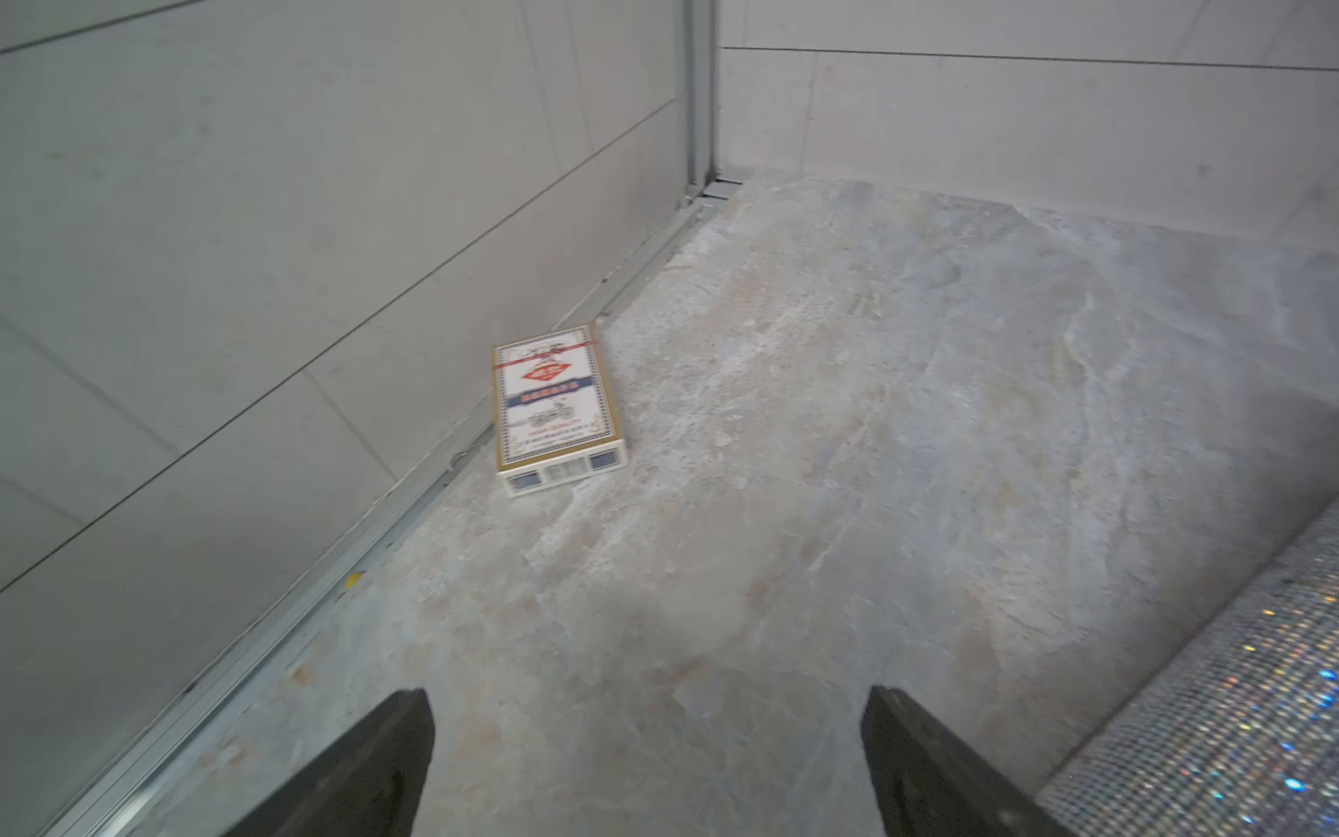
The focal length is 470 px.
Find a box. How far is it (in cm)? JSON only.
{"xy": [560, 437], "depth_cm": 21.3}
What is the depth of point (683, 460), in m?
0.221
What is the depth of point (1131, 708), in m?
0.126
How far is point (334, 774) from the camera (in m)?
0.068
